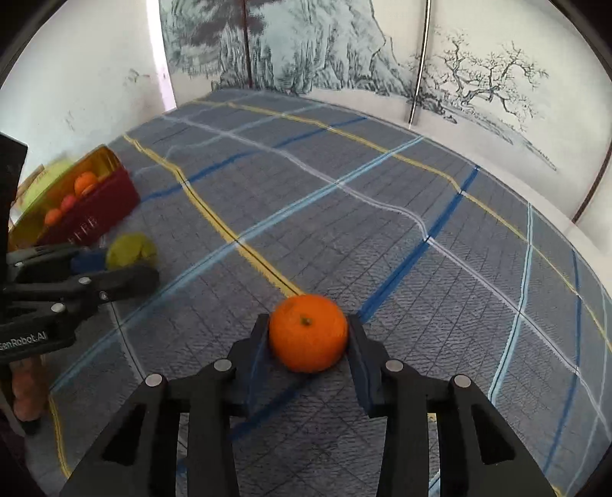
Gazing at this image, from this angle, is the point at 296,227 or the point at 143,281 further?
the point at 296,227

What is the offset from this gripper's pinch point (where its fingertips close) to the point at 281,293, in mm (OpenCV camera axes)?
(-16, -16, 7)

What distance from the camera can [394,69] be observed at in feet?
1.242

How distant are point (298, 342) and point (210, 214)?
0.134 m

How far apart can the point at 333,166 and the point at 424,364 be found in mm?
198

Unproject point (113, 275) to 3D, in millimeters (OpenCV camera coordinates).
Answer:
(-104, 9, 94)

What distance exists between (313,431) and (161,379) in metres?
0.071

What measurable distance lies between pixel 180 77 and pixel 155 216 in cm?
94.1

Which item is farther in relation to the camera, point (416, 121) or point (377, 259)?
point (416, 121)

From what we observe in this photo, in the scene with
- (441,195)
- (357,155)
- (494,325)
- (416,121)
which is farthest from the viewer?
(416,121)

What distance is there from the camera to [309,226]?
6.75 inches

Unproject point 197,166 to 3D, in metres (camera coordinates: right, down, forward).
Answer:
(-0.121, -0.102, 0.226)

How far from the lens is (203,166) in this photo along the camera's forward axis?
0.739 feet

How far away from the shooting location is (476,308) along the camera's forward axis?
128 mm

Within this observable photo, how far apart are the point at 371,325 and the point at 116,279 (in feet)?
0.467

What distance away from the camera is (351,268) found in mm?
147

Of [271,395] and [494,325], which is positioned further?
[494,325]

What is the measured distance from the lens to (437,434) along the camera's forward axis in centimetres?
8.1

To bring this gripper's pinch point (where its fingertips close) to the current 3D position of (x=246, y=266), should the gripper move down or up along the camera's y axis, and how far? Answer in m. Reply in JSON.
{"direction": "up", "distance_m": 0.031}

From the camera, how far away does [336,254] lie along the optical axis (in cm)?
15.4

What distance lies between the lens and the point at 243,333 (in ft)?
0.394

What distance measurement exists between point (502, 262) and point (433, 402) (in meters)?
0.165

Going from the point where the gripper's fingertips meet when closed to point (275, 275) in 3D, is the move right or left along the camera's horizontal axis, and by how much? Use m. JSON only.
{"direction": "left", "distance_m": 0.021}

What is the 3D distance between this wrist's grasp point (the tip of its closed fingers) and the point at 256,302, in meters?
0.032

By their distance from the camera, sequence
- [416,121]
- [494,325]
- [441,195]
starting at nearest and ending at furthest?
[494,325]
[441,195]
[416,121]

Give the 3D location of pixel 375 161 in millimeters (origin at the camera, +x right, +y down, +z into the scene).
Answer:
(77, -108, 239)

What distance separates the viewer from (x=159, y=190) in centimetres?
20.1
